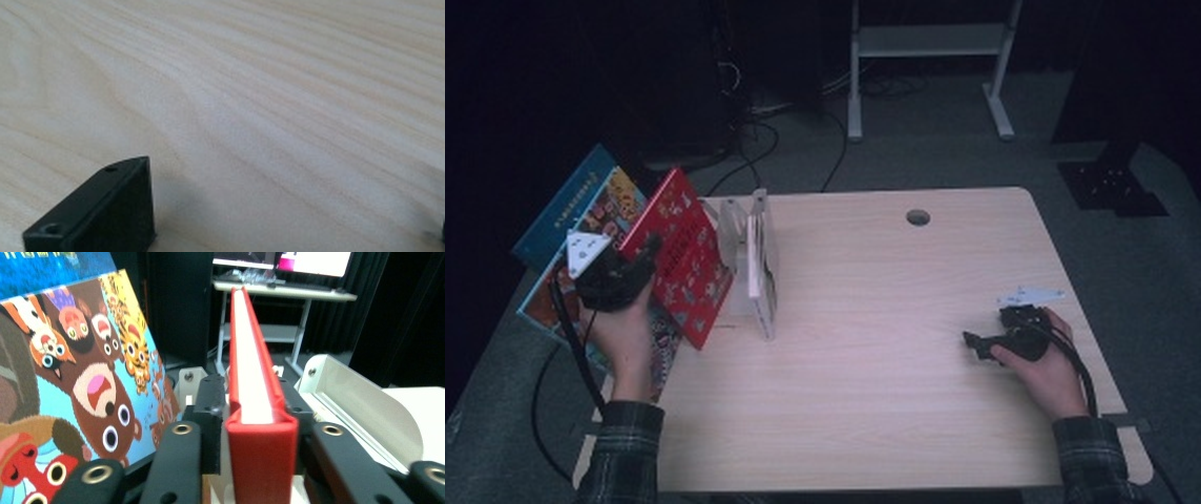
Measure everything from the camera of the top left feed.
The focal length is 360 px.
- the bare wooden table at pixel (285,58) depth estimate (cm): 13.2
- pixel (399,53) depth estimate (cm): 12.8
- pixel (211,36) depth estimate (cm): 14.1
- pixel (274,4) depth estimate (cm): 14.8
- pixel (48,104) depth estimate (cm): 13.0
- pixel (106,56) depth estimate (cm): 14.0
